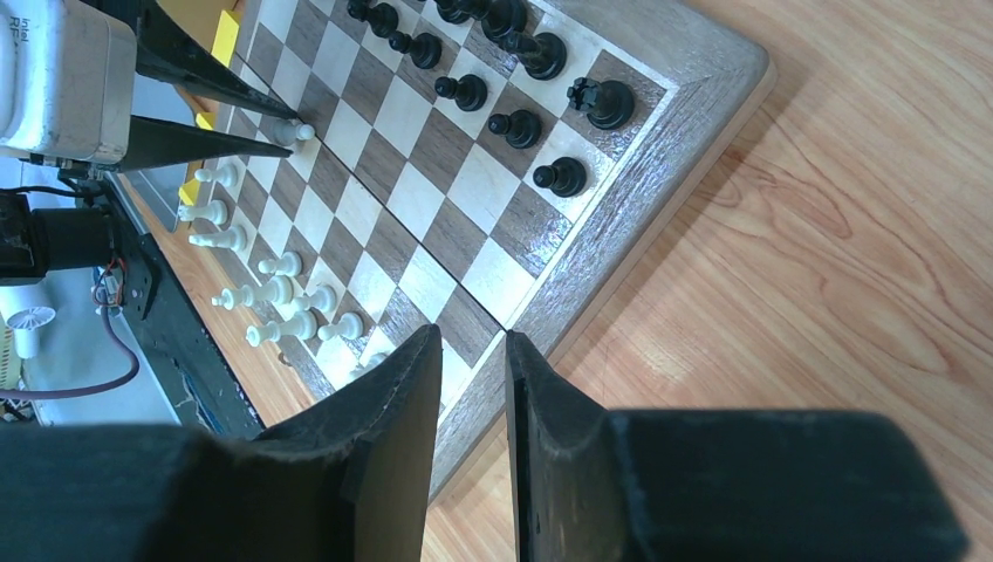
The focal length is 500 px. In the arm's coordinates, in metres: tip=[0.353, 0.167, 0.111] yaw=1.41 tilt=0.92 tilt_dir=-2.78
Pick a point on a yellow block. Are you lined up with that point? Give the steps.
Yellow block: at (225, 38)
Going straight down, the gripper lands at: (572, 305)
Offset right in the image ≈ -0.256 m
Offset up in the image ≈ 0.158 m
Image right, in the arm's axes = (cos(yaw), sin(yaw)) = (cos(1.41), sin(1.41)) = (0.160, 0.987)
Image up, in the arm's axes = (-sin(yaw), cos(yaw)) = (-0.987, 0.160)
Move = offset right × image right + offset up × image up = -0.256 × (0.160, 0.987) + 0.158 × (-0.987, 0.160) = (-0.197, -0.227) m
New position = tip + move = (0.353, 0.167) + (-0.197, -0.227) = (0.156, -0.060) m
Length of the move = √((-0.197)² + (-0.227)²) = 0.301 m
Lined up (within 0.02 m)? 0.301 ≥ 0.02, so no
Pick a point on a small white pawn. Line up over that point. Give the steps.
Small white pawn: at (228, 239)
Going straight down, the gripper lands at: (572, 305)
Offset right in the image ≈ -0.253 m
Offset up in the image ≈ 0.024 m
Image right, in the arm's axes = (cos(yaw), sin(yaw)) = (cos(1.41), sin(1.41)) = (0.160, 0.987)
Image up, in the arm's axes = (-sin(yaw), cos(yaw)) = (-0.987, 0.160)
Move = offset right × image right + offset up × image up = -0.253 × (0.160, 0.987) + 0.024 × (-0.987, 0.160) = (-0.064, -0.246) m
New position = tip + move = (0.353, 0.167) + (-0.064, -0.246) = (0.289, -0.079) m
Length of the move = √((-0.064)² + (-0.246)²) = 0.254 m
Lined up to begin with (within 0.02 m)? 0.254 ≥ 0.02, so no
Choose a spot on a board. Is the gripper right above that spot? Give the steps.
Board: at (411, 211)
Going straight down, the gripper lands at: (572, 305)
Offset right in the image ≈ -0.090 m
Offset up in the image ≈ 0.040 m
Image right, in the arm's axes = (cos(yaw), sin(yaw)) = (cos(1.41), sin(1.41)) = (0.160, 0.987)
Image up, in the arm's axes = (-sin(yaw), cos(yaw)) = (-0.987, 0.160)
Move = offset right × image right + offset up × image up = -0.090 × (0.160, 0.987) + 0.040 × (-0.987, 0.160) = (-0.054, -0.082) m
New position = tip + move = (0.353, 0.167) + (-0.054, -0.082) = (0.299, 0.085) m
Length of the move = √((-0.054)² + (-0.082)²) = 0.098 m
Lined up (within 0.02 m)? 0.098 ≥ 0.02, so no
